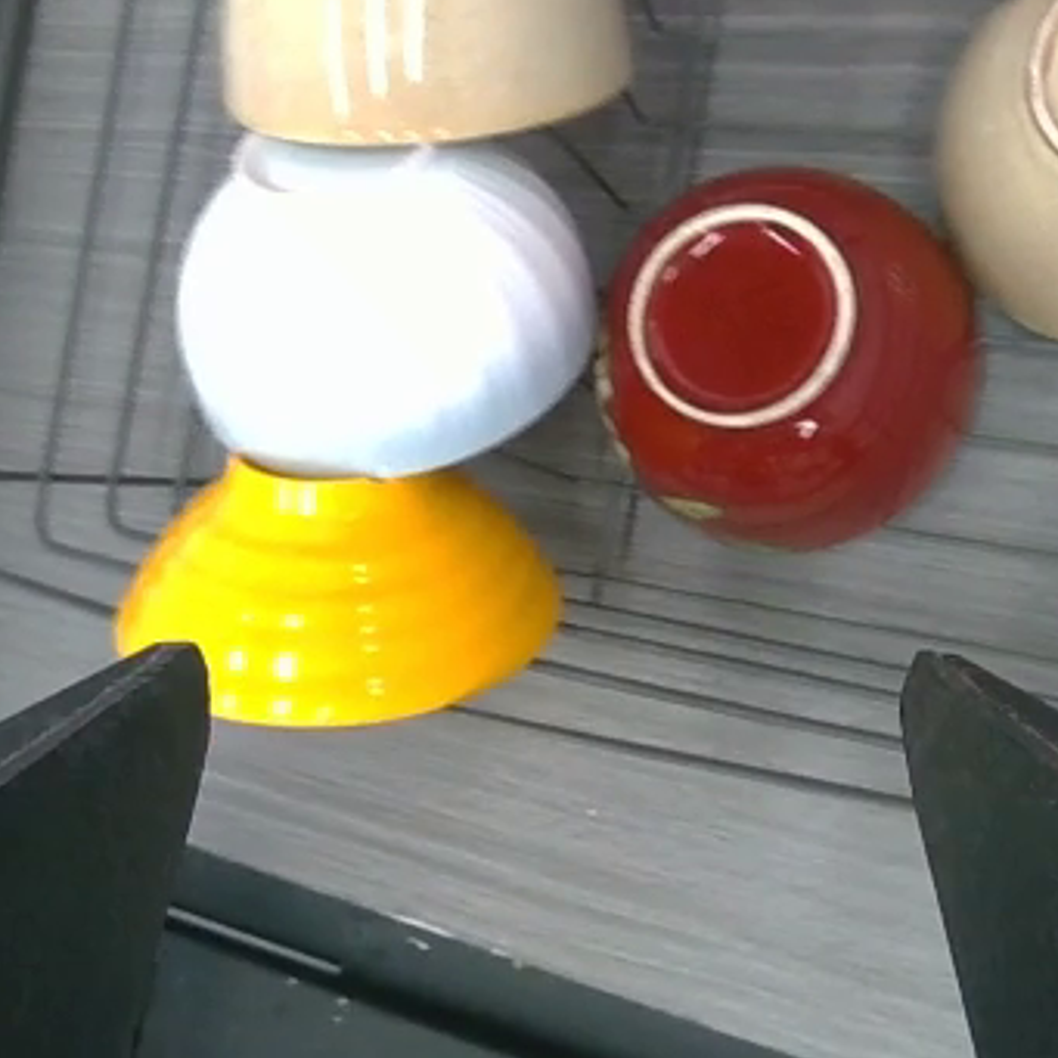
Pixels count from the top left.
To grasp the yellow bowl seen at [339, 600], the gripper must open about 2.4 inches.
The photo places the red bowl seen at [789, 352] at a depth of 12.1 inches.
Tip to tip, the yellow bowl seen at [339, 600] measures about 4.6 inches.
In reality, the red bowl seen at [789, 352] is 4.0 inches wide.
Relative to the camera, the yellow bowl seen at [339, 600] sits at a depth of 11.9 inches.
